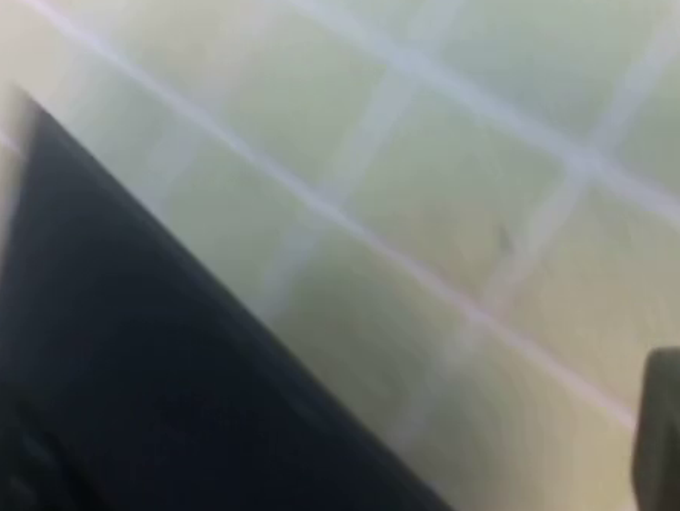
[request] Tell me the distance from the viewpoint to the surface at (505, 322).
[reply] 21.3 cm
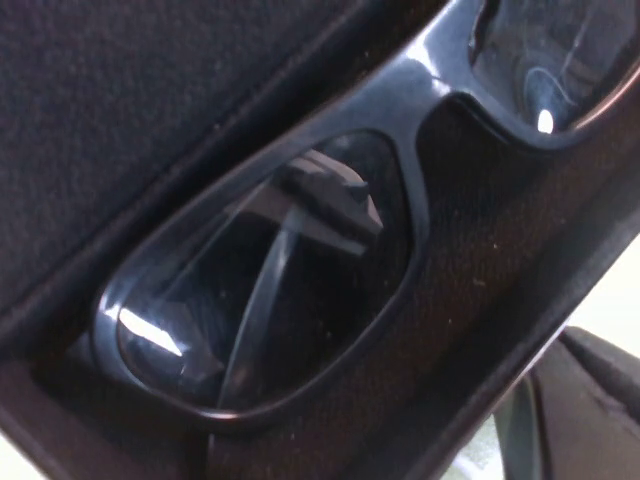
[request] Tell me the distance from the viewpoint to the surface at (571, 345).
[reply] 10.3 cm
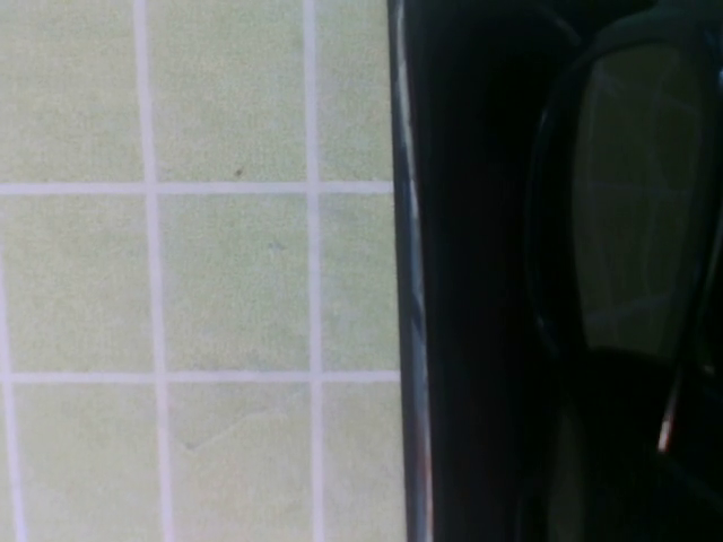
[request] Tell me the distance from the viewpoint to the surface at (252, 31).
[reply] 17.8 cm
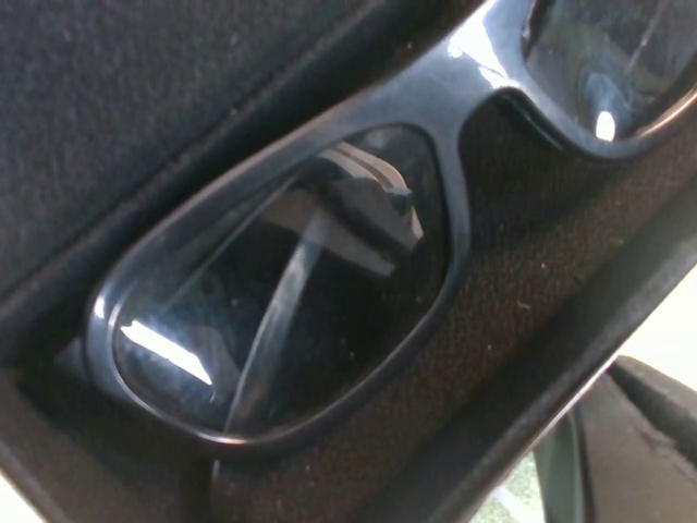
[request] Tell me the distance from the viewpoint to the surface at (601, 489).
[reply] 7.4 cm
